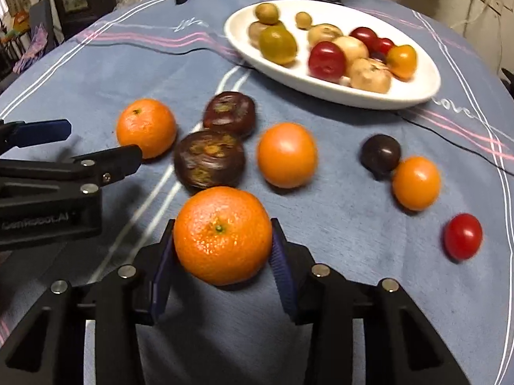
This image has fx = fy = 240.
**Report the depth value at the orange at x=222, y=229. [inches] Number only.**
3.6

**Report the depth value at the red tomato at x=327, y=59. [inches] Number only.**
7.0

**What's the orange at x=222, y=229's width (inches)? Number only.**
1.6

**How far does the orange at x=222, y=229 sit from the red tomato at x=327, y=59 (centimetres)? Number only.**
16.8

